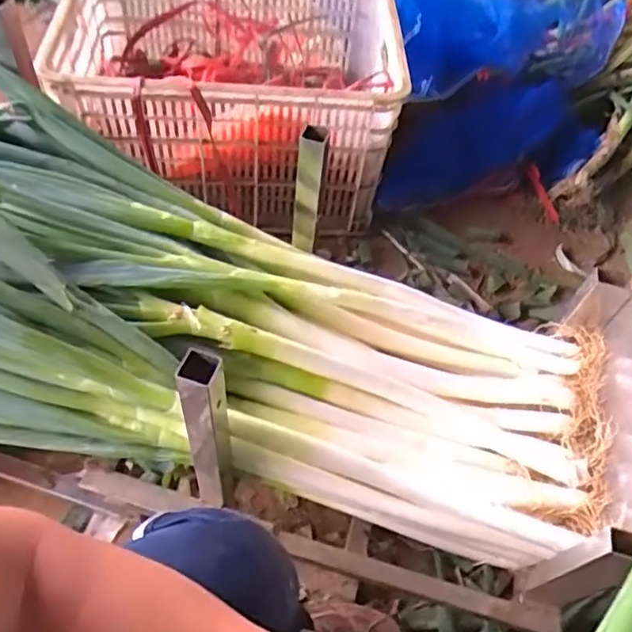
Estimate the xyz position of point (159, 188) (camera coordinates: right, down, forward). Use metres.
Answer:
(-0.166, -0.135, 0.640)

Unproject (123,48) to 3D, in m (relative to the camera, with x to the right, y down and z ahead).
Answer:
(-0.341, -0.474, 1.065)

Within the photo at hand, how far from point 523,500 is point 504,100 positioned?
0.765 metres

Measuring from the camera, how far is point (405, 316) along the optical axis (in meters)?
0.641

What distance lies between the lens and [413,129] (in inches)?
44.57

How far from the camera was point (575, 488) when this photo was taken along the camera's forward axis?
0.581 metres

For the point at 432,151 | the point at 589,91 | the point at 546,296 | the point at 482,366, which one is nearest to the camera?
the point at 482,366

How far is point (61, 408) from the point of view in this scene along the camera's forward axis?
0.562 metres

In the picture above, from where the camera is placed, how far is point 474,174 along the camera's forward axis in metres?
1.202

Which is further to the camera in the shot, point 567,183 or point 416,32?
point 567,183

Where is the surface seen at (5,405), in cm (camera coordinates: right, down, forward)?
(-28.9, 8.3, 56.9)

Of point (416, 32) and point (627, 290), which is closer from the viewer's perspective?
point (627, 290)

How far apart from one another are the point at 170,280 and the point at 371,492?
271 mm

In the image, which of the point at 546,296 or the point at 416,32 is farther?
the point at 546,296

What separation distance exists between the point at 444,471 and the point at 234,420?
0.210 meters

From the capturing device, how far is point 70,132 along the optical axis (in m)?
0.629

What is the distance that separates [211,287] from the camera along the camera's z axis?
584 millimetres

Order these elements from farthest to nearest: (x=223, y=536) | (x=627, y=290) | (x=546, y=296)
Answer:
(x=546, y=296) > (x=627, y=290) > (x=223, y=536)

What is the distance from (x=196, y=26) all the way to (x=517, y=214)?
27.39 inches

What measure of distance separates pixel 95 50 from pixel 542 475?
102.1cm

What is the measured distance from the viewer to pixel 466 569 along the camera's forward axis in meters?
0.790

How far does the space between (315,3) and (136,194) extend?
0.556m

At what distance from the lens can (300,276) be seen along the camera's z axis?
2.054ft
